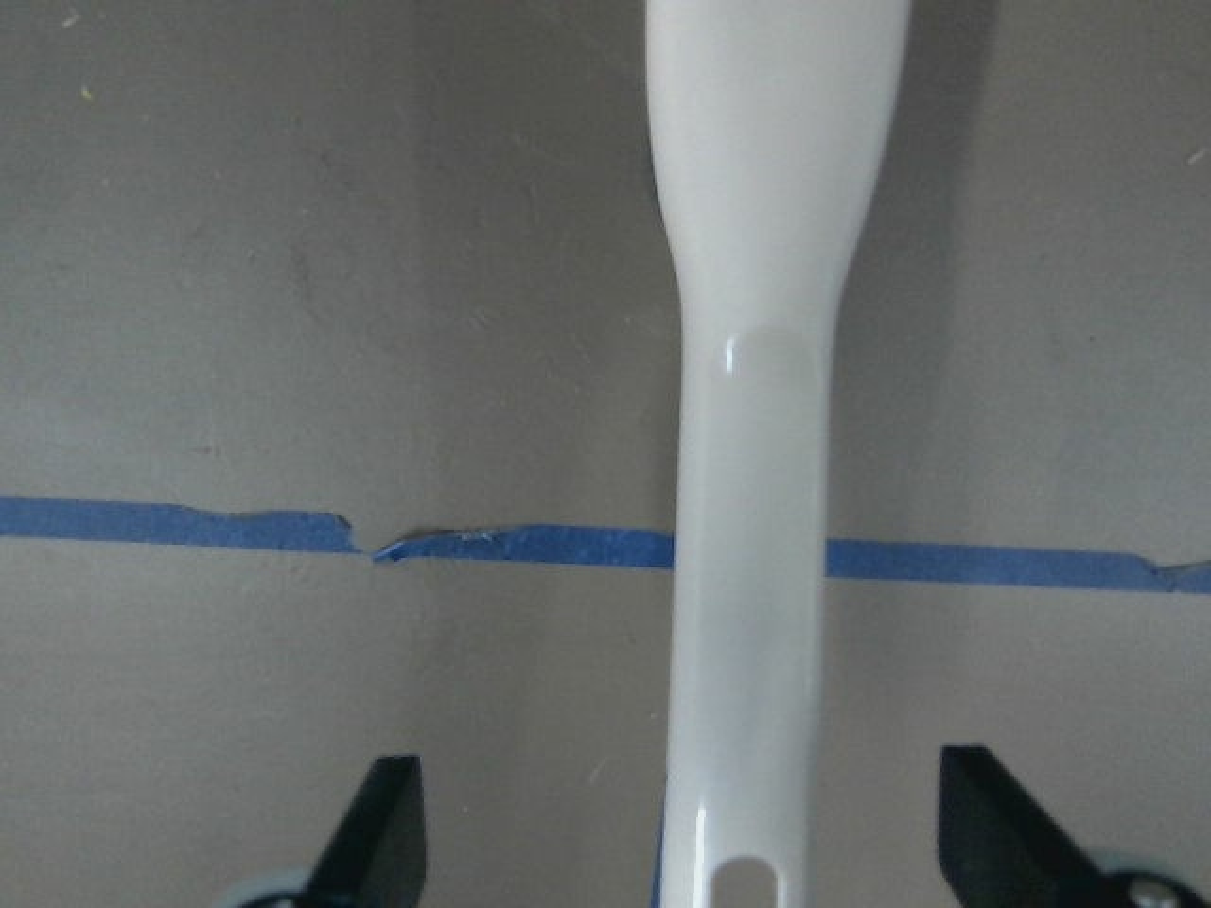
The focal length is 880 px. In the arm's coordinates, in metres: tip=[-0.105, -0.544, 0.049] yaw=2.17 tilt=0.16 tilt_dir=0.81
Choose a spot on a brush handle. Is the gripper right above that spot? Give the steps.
Brush handle: pixel (771, 93)
Going straight down, the gripper lands at: (674, 772)
Error right in the picture ~ 0.014 m
Error up in the picture ~ 0.114 m
Picture right, in the arm's axes = (cos(yaw), sin(yaw)) = (cos(2.17), sin(2.17)) = (-0.564, 0.826)
Picture up, in the arm's axes = (-sin(yaw), cos(yaw)) = (-0.826, -0.564)
Move = error right * picture right + error up * picture up = 0.014 * (-0.564, 0.826) + 0.114 * (-0.826, -0.564) = (-0.102, -0.053) m
Goal = tip + move = (-0.105, -0.544) + (-0.102, -0.053) = (-0.207, -0.597) m
Length of the move = sqrt((-0.102)**2 + (-0.053)**2) = 0.115 m
Lined up (within 0.02 m)? 0.115 >= 0.02, so no
